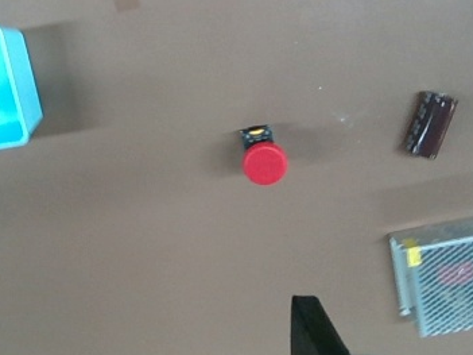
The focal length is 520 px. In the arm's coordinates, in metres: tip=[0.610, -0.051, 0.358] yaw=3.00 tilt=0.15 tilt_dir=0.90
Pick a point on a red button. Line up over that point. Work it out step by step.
Red button: at (266, 161)
Spot straight below the gripper: (190, 94)
Gap right in the image ≈ 0.070 m
Gap up in the image ≈ -0.048 m
Image right, in the arm's axes = (cos(yaw), sin(yaw)) = (cos(3.00), sin(3.00)) = (-0.990, 0.141)
Image up, in the arm's axes = (-sin(yaw), cos(yaw)) = (-0.141, -0.990)
Move = gap right × image right + gap up × image up = 0.070 × (-0.990, 0.141) + (-0.048) × (-0.141, -0.990) = (-0.063, 0.057) m
Goal = tip + move = (0.610, -0.051) + (-0.063, 0.057) = (0.547, 0.006) m
Length of the move = √((-0.063)² + 0.057²) = 0.085 m
Lined up before the move (within 0.02 m)? 0.085 ≥ 0.02, so no
